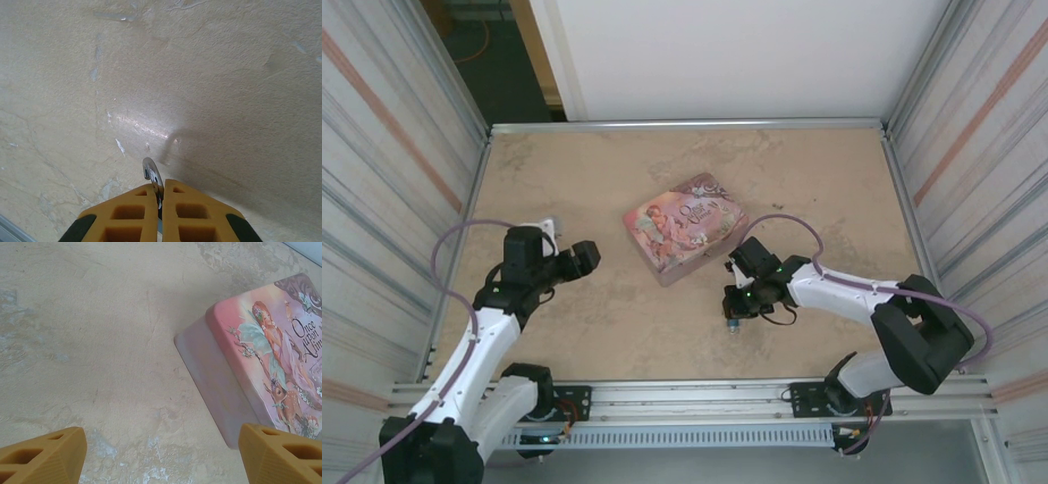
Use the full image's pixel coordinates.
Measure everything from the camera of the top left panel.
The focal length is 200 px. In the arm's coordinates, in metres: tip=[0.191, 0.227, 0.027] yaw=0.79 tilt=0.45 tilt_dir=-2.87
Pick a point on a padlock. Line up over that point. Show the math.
Padlock: at (152, 174)
Where the gripper would land: (174, 180)
Offset right in the picture ≈ -0.006 m
Offset up in the picture ≈ 0.010 m
Picture right, in the arm's axes = (cos(yaw), sin(yaw)) = (cos(0.79), sin(0.79)) = (0.704, 0.710)
Picture up, in the arm's axes = (-sin(yaw), cos(yaw)) = (-0.710, 0.704)
Move = offset right × picture right + offset up × picture up = -0.006 × (0.704, 0.710) + 0.010 × (-0.710, 0.704) = (-0.011, 0.003) m
New position = tip + move = (0.191, 0.227) + (-0.011, 0.003) = (0.180, 0.230) m
Length of the move = √((-0.011)² + 0.003²) = 0.011 m
Lined up already (within 0.02 m)? 0.011 < 0.02, so yes
